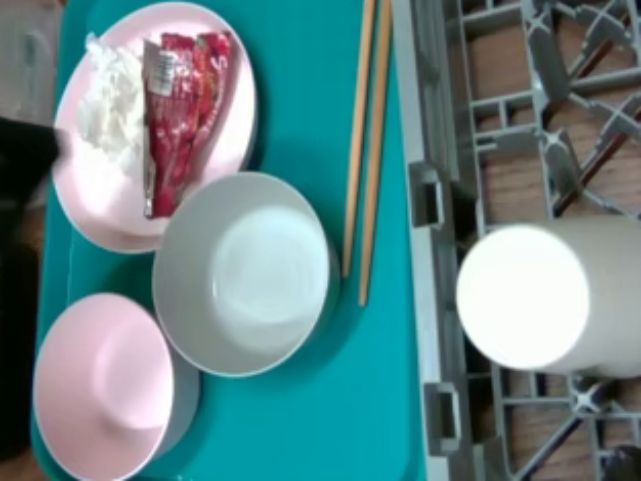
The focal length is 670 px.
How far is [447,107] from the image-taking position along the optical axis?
0.336 m

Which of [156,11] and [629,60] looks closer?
[629,60]

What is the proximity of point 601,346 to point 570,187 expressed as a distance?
11.2 centimetres

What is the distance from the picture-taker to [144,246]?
45.8 centimetres

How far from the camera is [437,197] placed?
0.304m

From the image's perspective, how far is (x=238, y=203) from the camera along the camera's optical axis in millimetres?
416

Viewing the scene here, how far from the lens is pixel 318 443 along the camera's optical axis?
399mm

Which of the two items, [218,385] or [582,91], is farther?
[218,385]

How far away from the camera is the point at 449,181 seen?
32.6cm

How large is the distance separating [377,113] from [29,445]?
0.362m

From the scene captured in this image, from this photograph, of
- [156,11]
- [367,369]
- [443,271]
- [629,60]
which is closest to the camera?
[443,271]

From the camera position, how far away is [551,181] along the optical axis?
351 millimetres

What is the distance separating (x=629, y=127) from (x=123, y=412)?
358 millimetres

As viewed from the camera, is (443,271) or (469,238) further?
(469,238)

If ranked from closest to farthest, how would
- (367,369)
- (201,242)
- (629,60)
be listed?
(629,60), (367,369), (201,242)

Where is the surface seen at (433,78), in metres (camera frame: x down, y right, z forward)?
(-0.078, 0.054, 0.325)

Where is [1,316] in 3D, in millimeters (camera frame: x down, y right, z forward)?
(57, -241, 485)

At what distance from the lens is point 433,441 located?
0.273 metres

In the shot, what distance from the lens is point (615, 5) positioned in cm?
35.1

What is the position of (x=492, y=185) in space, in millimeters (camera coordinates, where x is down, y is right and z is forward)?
(-31, 95, 379)

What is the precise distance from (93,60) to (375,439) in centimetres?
34.3

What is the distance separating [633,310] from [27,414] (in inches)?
16.89

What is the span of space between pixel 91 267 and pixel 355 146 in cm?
22.9
